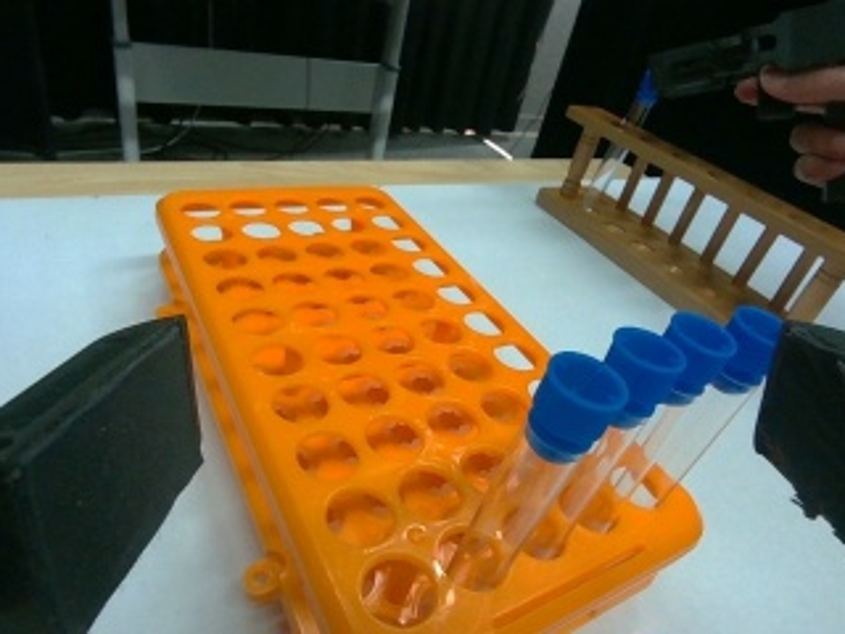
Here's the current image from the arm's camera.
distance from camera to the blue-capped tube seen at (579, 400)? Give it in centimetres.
10.6
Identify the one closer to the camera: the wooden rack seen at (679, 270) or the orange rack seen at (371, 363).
orange rack
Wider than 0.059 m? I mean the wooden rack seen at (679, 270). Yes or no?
yes
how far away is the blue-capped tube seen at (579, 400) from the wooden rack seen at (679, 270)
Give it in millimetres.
351
